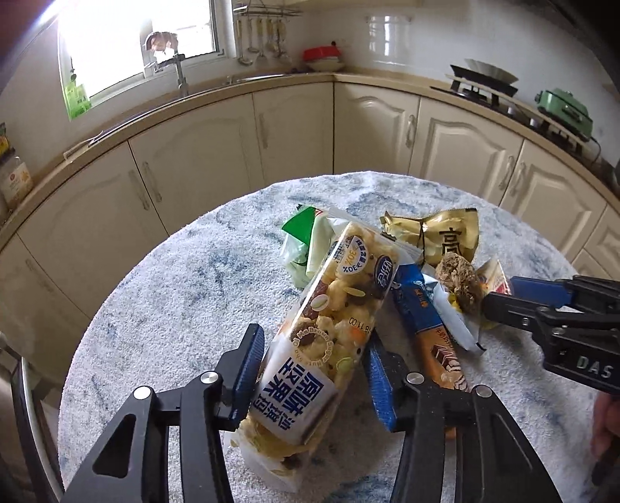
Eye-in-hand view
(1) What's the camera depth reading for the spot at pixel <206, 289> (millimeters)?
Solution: 170
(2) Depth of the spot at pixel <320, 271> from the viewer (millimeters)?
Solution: 110
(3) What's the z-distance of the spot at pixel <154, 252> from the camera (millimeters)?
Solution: 202
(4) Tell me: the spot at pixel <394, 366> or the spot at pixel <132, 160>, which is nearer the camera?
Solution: spot at pixel <394, 366>
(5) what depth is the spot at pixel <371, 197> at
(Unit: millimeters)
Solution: 240
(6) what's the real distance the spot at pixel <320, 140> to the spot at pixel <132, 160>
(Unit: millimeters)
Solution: 775
